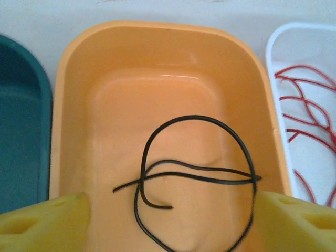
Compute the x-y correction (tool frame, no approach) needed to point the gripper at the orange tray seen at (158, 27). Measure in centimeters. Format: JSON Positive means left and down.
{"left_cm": 1.0, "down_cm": -7.2}

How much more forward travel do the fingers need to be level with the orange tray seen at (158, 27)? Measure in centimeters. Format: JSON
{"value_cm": 11.0}

